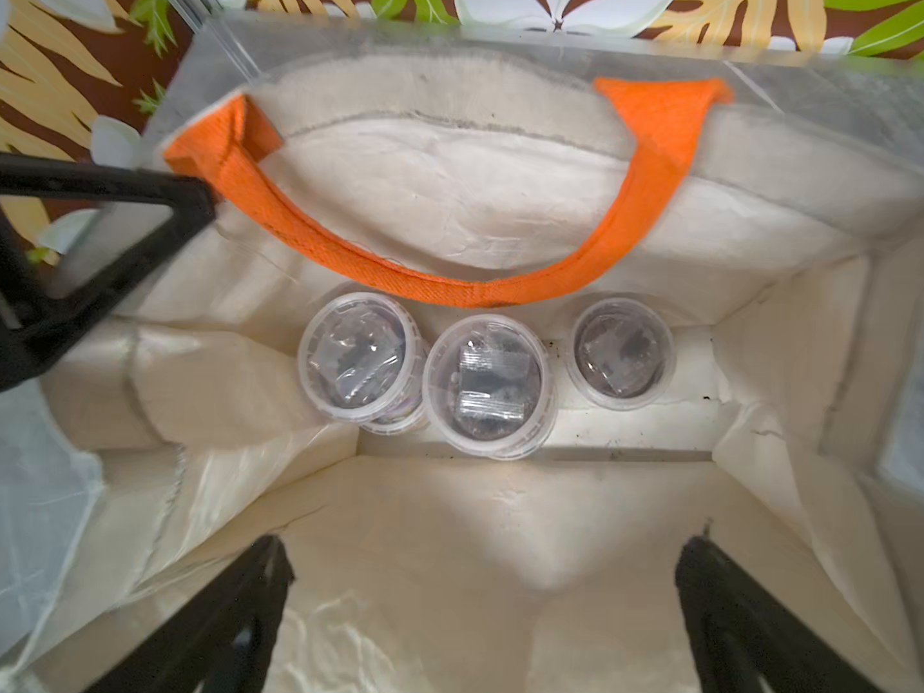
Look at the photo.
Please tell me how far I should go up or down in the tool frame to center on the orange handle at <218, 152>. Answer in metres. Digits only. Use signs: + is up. 0.066
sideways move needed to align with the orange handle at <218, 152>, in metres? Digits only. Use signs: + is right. -0.098
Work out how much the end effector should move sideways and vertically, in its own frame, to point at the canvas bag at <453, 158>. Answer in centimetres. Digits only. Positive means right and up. -1.2, 6.0
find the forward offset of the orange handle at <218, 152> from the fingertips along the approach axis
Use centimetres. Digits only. 10.5
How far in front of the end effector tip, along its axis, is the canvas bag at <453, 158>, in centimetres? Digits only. 13.4
